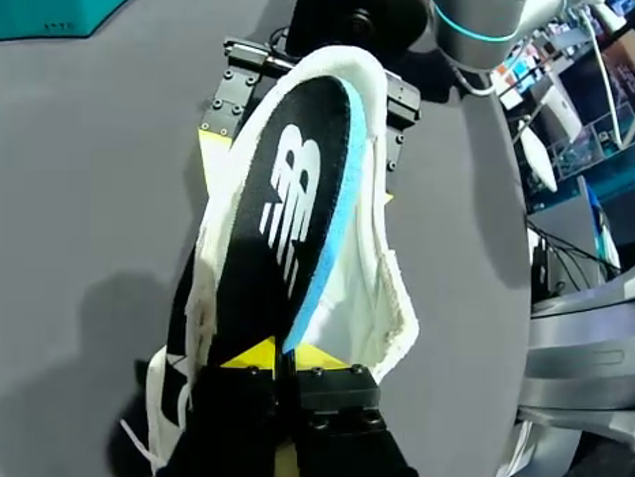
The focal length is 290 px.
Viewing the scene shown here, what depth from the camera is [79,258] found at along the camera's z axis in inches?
5.65

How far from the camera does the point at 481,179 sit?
321 millimetres

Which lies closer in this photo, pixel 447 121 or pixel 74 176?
pixel 74 176

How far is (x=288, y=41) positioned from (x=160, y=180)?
127mm

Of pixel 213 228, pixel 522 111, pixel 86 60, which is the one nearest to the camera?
pixel 213 228

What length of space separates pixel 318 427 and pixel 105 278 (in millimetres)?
163

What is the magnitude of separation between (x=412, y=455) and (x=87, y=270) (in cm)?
30.2

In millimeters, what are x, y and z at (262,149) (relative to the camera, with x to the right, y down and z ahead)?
(-23, -37, 115)

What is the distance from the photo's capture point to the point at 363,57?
0.099m

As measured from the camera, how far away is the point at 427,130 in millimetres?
300

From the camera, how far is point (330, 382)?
82 mm

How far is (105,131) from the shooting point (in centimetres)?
16.7

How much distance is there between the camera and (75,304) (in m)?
0.136

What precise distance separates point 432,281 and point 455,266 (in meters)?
0.038

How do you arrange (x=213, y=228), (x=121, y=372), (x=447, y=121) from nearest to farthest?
(x=213, y=228), (x=121, y=372), (x=447, y=121)

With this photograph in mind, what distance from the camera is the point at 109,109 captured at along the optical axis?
17.1 cm

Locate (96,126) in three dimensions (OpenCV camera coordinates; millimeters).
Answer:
(-172, -89, 164)

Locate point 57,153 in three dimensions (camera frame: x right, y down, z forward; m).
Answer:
(-0.199, -0.066, 0.147)

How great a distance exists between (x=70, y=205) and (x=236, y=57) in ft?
0.499

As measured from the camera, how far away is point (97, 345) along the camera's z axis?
136 millimetres

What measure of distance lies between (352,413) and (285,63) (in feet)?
0.595

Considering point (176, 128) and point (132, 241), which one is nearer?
point (132, 241)

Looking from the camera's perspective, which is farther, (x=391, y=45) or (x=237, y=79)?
(x=237, y=79)
